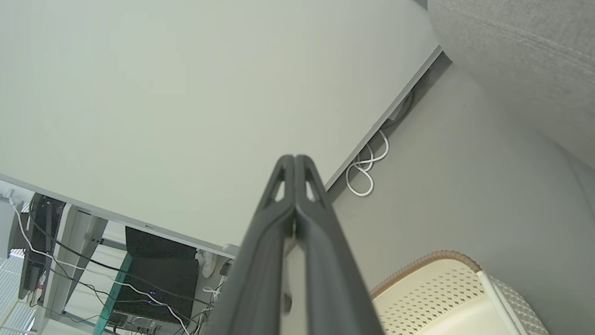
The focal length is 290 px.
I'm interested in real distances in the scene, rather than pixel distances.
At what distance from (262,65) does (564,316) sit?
69.4cm

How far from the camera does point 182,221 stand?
94.2 cm

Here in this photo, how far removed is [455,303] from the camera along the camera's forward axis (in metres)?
0.48

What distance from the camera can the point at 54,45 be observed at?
1.962 ft

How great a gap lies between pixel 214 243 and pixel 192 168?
0.32 metres

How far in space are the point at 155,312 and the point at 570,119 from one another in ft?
6.84

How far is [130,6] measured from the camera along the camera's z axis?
1.880 feet

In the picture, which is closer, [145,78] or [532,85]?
[532,85]

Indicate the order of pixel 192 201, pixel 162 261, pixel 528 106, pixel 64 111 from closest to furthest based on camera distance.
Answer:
1. pixel 528 106
2. pixel 64 111
3. pixel 192 201
4. pixel 162 261

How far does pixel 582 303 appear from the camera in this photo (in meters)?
0.37

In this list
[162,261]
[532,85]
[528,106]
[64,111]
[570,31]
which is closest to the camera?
[570,31]

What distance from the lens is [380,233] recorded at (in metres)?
0.75

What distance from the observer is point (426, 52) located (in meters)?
0.70

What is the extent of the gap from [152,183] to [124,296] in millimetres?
1246

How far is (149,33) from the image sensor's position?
60.6 centimetres

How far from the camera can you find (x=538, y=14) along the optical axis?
200 mm

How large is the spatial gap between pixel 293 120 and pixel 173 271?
1665 mm

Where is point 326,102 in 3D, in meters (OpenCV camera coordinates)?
(0.074, -0.170, 0.750)

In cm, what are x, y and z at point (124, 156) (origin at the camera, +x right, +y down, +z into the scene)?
(-46.8, -3.0, 77.8)

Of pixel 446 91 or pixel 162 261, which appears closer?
pixel 446 91

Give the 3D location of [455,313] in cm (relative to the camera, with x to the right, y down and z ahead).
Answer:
(26.6, 24.6, 49.4)

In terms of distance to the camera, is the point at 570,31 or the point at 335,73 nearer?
the point at 570,31

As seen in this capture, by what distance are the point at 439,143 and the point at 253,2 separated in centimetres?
52.9
